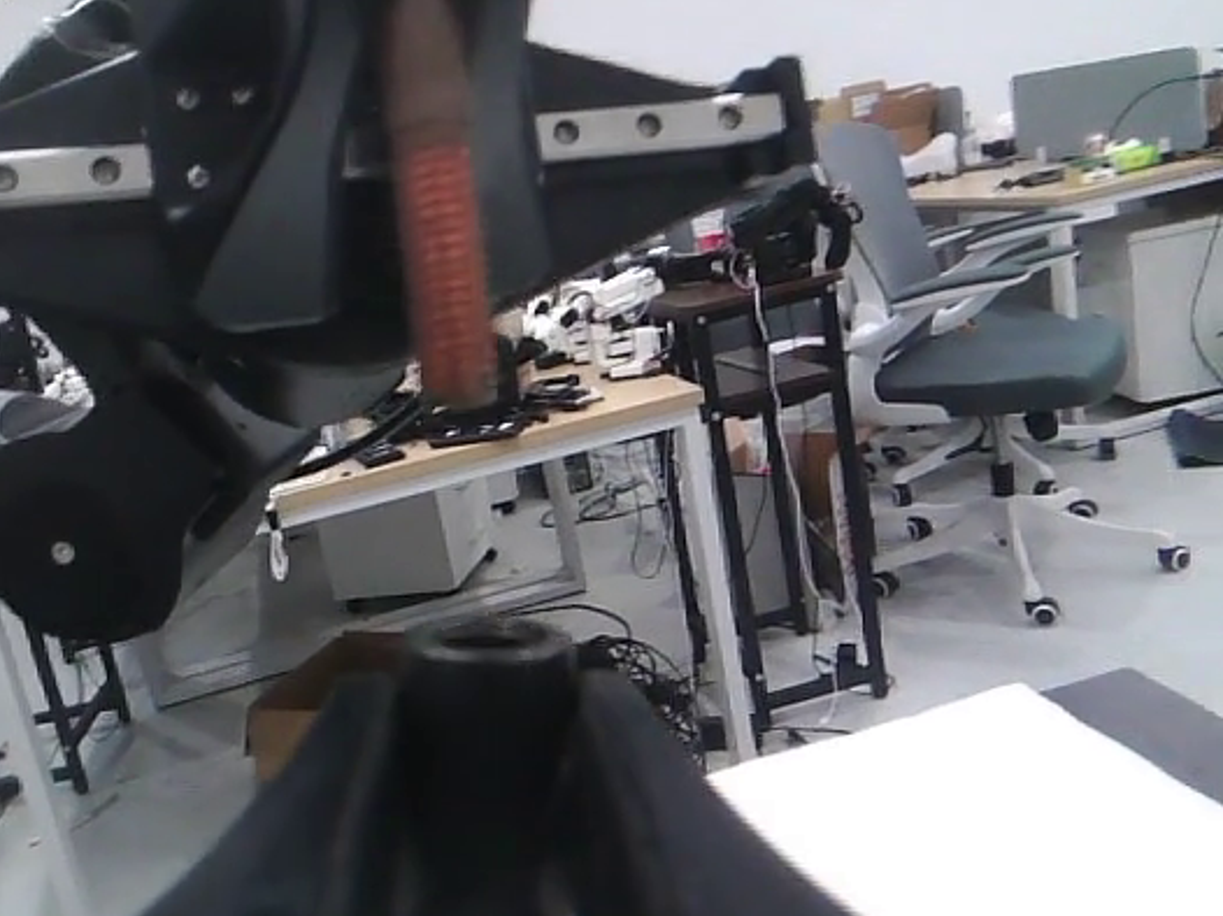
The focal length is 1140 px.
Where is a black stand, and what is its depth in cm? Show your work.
Position in the image: (735, 377)
Edge pixels: (746, 291), (804, 701)
Apparent size = √((804 − 746)² + (701 − 291)²) = 414 px
Physical size ≈ 81.8 cm
Depth = focal length × physical size / apparent size = 1140 × 81.8 / 414 = 225.2 cm
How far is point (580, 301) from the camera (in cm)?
208.6
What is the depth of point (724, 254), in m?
2.146
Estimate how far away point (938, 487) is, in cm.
310.6
